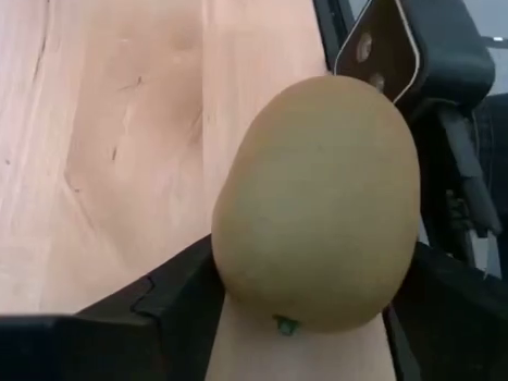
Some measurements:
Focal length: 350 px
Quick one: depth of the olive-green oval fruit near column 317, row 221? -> 7 cm
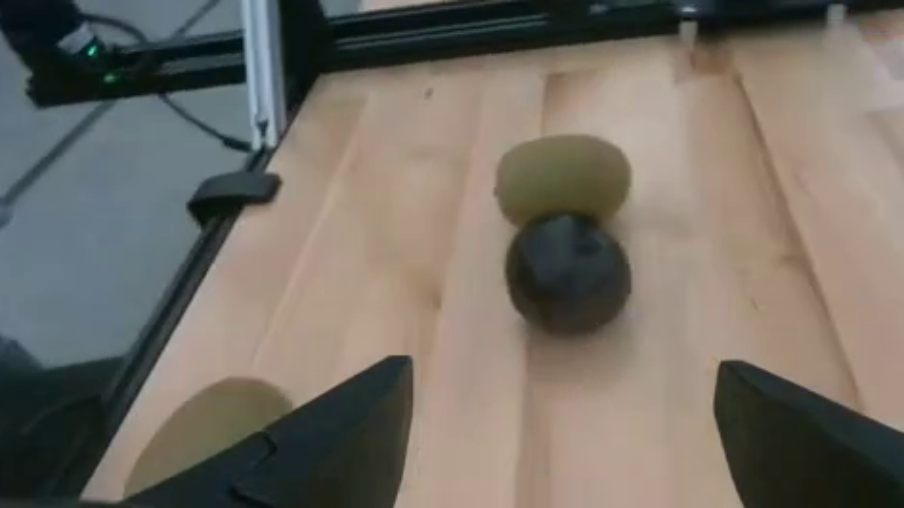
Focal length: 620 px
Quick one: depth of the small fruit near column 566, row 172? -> 31 cm
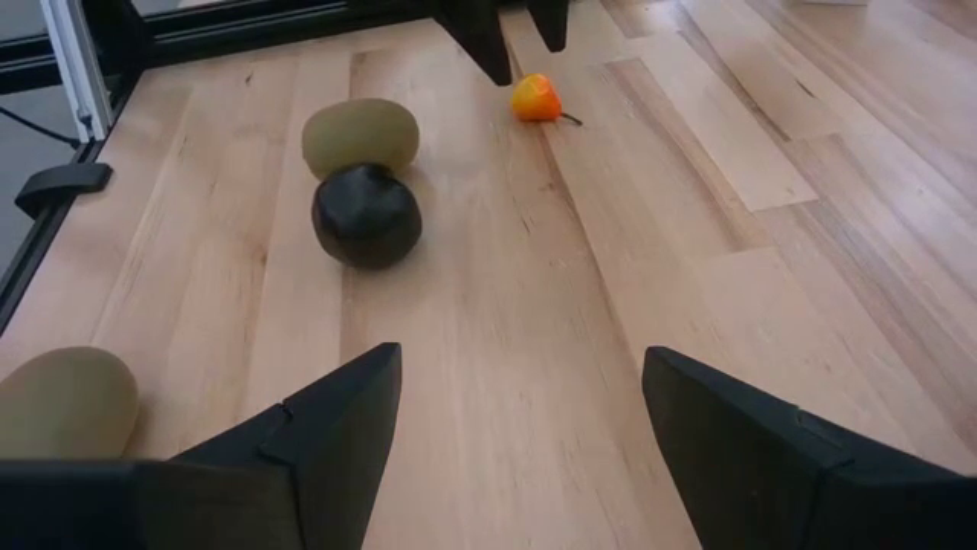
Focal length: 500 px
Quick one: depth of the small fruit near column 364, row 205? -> 25 cm
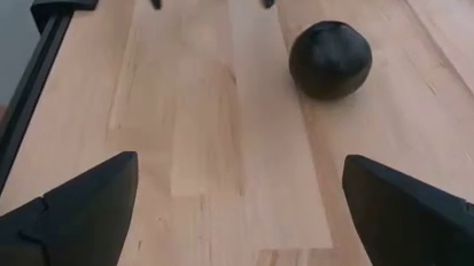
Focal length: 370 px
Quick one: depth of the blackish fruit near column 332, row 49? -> 25 cm
